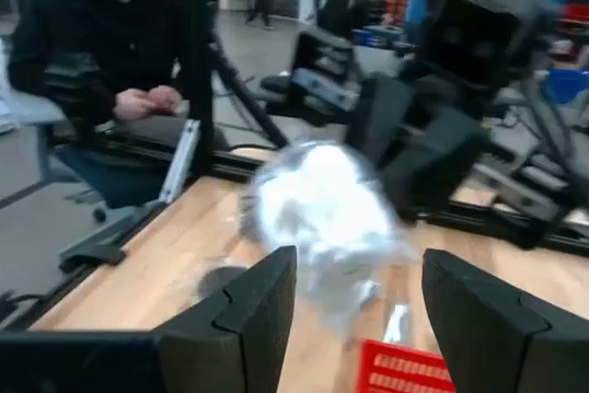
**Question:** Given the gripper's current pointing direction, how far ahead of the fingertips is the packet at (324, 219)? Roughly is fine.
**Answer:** Approx. 2 centimeters

